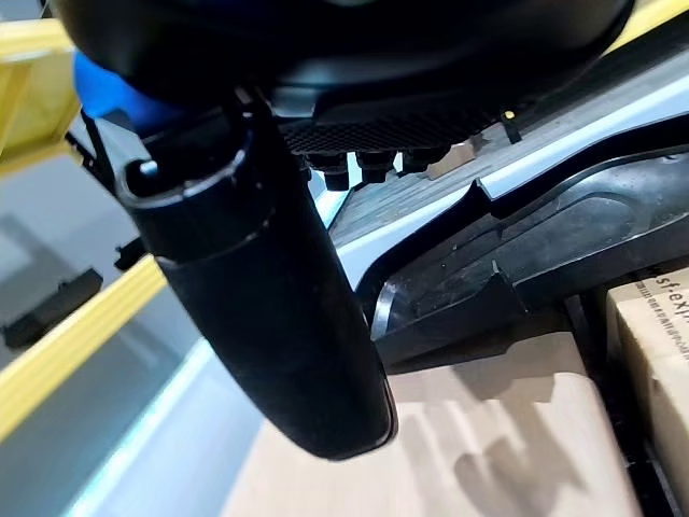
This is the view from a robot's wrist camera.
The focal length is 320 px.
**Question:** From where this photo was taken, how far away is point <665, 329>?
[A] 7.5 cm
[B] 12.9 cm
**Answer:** [B] 12.9 cm

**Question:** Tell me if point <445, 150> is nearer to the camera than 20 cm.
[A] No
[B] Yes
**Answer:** [B] Yes

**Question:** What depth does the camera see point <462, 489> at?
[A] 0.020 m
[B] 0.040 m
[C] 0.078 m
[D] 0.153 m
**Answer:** [D] 0.153 m

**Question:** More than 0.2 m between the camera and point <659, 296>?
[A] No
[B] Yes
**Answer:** [A] No

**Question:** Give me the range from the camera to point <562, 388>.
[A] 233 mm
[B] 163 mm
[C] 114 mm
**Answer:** [B] 163 mm

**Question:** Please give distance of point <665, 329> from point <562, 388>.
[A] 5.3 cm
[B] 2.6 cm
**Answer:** [A] 5.3 cm

